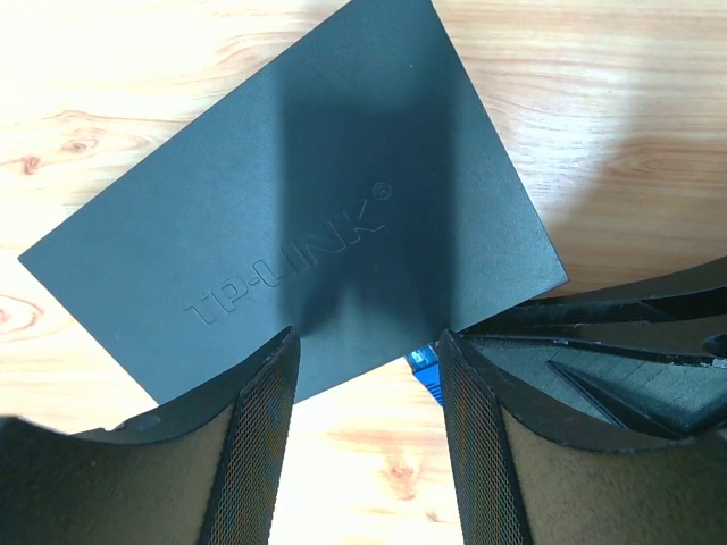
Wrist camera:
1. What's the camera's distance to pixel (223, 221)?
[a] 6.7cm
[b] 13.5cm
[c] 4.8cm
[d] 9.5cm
b
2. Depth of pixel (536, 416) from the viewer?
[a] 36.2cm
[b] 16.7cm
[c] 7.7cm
c
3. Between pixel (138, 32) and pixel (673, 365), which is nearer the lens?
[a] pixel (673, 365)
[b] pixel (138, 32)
a
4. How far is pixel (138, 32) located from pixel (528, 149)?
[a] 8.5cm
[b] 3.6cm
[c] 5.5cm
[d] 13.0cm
d
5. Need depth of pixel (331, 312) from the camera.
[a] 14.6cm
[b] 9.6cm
a
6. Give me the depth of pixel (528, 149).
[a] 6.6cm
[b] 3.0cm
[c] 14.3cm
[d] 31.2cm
c
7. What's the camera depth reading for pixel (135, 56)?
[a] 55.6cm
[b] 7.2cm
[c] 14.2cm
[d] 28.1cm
c
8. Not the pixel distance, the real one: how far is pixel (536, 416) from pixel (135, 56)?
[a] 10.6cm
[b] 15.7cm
b
